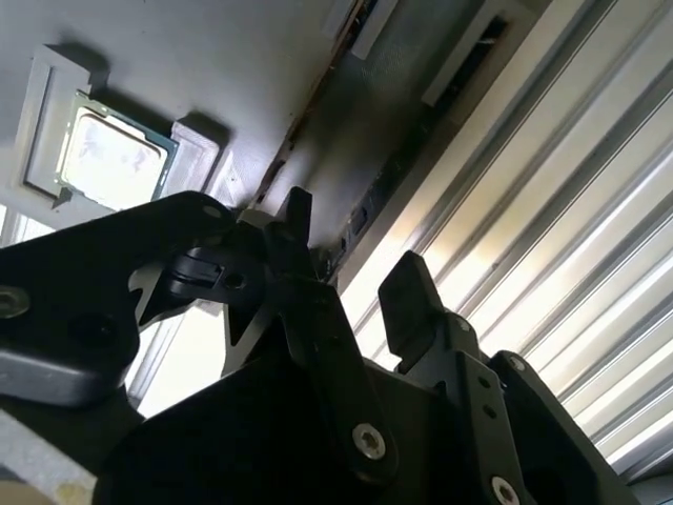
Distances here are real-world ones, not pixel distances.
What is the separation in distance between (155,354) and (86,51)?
0.141 meters

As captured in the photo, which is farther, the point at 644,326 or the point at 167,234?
the point at 644,326

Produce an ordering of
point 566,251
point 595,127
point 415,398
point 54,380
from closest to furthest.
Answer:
point 54,380
point 415,398
point 595,127
point 566,251

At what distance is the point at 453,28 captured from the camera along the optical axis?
13.5 cm

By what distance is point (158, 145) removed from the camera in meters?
0.146

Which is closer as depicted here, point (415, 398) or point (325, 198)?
point (415, 398)

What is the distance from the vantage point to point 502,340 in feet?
0.675

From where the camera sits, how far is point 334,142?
0.501 feet

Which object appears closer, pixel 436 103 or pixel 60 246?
pixel 60 246

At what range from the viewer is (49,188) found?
0.510ft

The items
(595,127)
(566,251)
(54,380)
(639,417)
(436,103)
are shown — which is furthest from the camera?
(639,417)

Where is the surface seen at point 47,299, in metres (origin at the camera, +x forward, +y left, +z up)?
(0.066, 0.046, -0.008)

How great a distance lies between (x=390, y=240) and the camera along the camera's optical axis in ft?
0.591

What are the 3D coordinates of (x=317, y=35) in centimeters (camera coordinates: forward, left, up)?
(13.6, 0.6, 7.1)

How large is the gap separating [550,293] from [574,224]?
0.035m

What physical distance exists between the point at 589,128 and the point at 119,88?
17.5 centimetres

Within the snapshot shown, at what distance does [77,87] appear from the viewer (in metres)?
0.139

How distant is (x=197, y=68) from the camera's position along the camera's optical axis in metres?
0.142

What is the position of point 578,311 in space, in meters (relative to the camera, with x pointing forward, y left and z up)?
(0.197, -0.116, -0.029)

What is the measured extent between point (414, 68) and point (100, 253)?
113 mm

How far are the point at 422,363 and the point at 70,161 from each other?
0.138 m

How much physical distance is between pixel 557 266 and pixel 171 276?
0.538ft

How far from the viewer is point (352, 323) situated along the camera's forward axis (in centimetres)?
20.1
